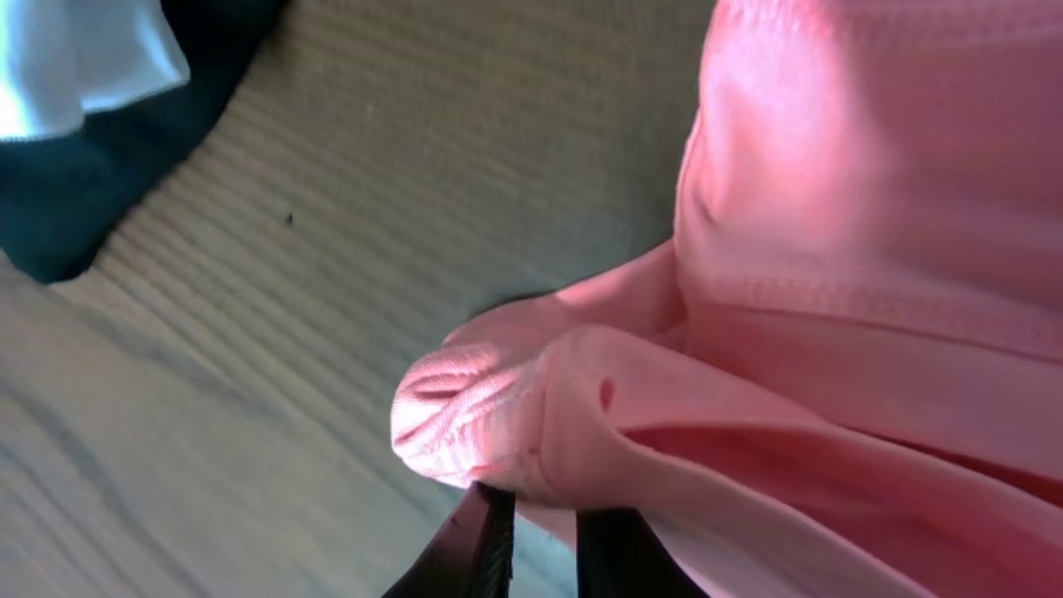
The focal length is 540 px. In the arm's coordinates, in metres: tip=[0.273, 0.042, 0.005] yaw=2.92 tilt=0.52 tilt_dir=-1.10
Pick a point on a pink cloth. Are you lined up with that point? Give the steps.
Pink cloth: pixel (784, 387)
Going straight down, the gripper lands at: (560, 458)
Error right in the image ≈ 0.042 m
Error up in the image ≈ 0.020 m
Image right, in the arm's axes = (cos(yaw), sin(yaw)) = (cos(2.92), sin(2.92)) = (-0.976, 0.220)
Image up, in the arm's axes = (-sin(yaw), cos(yaw)) = (-0.220, -0.976)
Move = error right · image right + error up · image up = 0.042 · (-0.976, 0.220) + 0.020 · (-0.220, -0.976) = (-0.045, -0.010) m
Target = tip + move = (0.273, 0.042) + (-0.045, -0.010) = (0.228, 0.032) m
Length of the move = √((-0.045)² + (-0.010)²) = 0.046 m
Lined up (within 0.02 m)? 0.046 ≥ 0.02, so no
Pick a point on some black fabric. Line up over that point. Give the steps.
Black fabric: pixel (78, 176)
Going straight down, the gripper lands at: (560, 458)
Error right in the image ≈ -0.123 m
Error up in the image ≈ 0.062 m
Image right, in the arm's axes = (cos(yaw), sin(yaw)) = (cos(2.92), sin(2.92)) = (-0.976, 0.220)
Image up, in the arm's axes = (-sin(yaw), cos(yaw)) = (-0.220, -0.976)
Move = error right · image right + error up · image up = -0.123 · (-0.976, 0.220) + 0.062 · (-0.220, -0.976) = (0.106, -0.088) m
Target = tip + move = (0.273, 0.042) + (0.106, -0.088) = (0.379, -0.046) m
Length of the move = √(0.106² + (-0.088)²) = 0.138 m
Lined up before the move (within 0.02 m)? 0.138 ≥ 0.02, so no
